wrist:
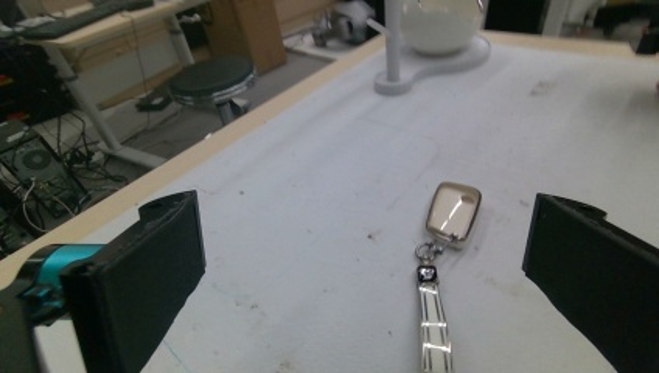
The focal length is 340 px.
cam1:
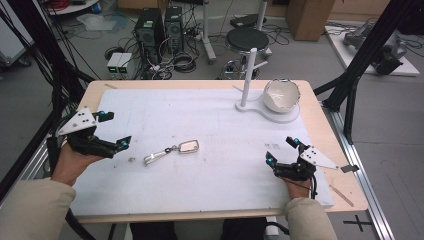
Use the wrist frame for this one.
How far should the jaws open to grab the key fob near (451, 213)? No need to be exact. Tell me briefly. 40 mm or so.
